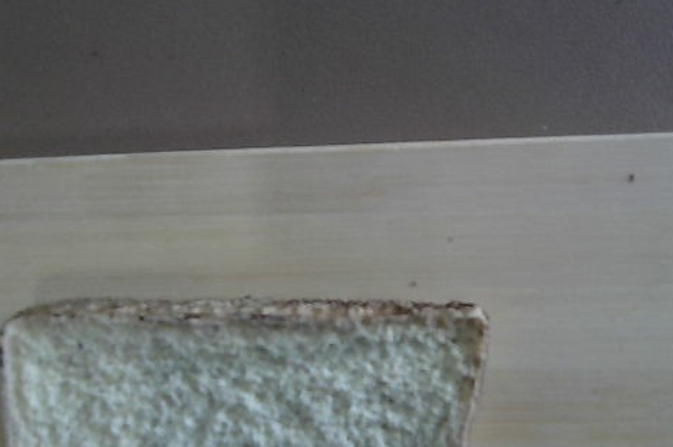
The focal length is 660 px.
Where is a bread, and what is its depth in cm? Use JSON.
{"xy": [227, 434], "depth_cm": 15.1}
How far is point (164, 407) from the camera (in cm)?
15.2
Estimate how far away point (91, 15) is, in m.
0.178
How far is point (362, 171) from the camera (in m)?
0.161
